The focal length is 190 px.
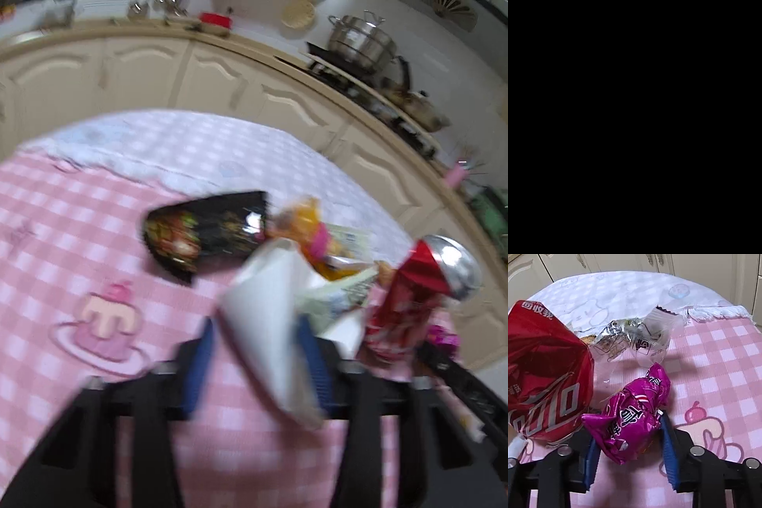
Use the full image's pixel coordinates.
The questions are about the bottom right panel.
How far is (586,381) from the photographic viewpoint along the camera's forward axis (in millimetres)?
124

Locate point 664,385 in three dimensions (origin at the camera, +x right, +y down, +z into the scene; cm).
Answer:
(1.9, 0.3, 12.4)

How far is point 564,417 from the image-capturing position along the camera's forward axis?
12.2 cm

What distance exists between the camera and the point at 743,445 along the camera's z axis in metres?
0.10

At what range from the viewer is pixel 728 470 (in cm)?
7.1

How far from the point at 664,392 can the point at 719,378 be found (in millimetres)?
49

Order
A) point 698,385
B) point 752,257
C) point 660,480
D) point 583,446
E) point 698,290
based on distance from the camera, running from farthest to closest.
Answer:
point 752,257 → point 698,290 → point 698,385 → point 660,480 → point 583,446

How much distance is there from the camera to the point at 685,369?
5.85 inches

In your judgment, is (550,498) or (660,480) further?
(660,480)

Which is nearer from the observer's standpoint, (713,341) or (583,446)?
(583,446)

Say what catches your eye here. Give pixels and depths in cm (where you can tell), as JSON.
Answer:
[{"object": "clear crumpled wrapper", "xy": [639, 336]}, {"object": "red can", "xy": [538, 376], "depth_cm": 10.7}, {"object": "magenta snack wrapper", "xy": [633, 415], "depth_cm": 10.3}, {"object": "pink checked cloth", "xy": [737, 370], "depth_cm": 13.5}]

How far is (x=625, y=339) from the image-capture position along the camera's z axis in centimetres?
13.0

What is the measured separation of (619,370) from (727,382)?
91 mm

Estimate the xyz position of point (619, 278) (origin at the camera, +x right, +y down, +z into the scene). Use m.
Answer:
(-0.024, -0.163, 0.266)

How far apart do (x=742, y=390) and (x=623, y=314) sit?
150mm

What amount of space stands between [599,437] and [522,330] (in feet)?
0.23

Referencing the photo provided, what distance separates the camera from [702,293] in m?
0.19

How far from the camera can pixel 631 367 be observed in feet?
0.54
